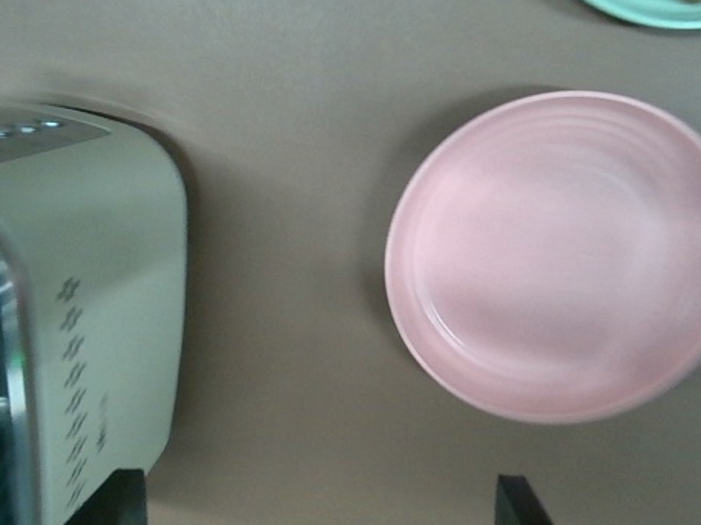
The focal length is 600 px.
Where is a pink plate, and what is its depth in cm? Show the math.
Position in the image: (566, 255)
Edges: (566, 92), (566, 421)
Size in pixels = 421 - 92 = 329 px
Actual size ≈ 20.0 cm
Depth = focal length * actual size / size in pixels = 600 * 20.0 / 329 = 36.5 cm
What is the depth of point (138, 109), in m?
0.356
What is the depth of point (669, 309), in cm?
36.3
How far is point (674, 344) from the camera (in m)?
0.371
